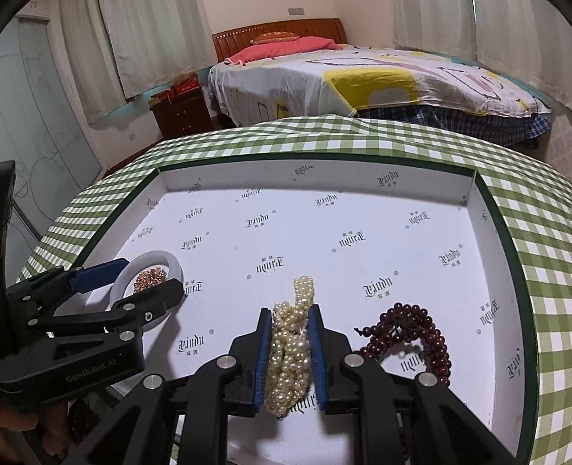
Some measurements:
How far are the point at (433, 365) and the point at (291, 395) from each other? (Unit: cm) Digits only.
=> 7.1
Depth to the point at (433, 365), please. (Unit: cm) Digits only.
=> 8.8
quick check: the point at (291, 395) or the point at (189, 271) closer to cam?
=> point at (291, 395)
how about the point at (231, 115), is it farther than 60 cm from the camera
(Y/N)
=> Y
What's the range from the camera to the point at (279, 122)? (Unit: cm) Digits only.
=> 38.2
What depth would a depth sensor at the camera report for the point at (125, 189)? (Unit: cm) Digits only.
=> 33.4
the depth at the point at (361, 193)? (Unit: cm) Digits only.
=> 20.0
